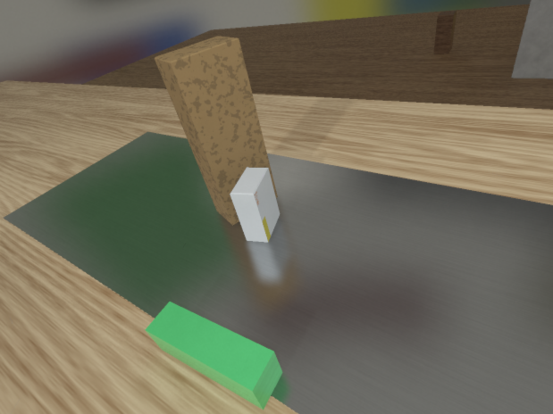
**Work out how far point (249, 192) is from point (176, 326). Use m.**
0.10 m

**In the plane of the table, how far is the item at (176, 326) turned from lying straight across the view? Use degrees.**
30°

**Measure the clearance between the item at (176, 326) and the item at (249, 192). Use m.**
0.08 m

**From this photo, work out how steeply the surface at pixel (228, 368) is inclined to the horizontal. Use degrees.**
0°

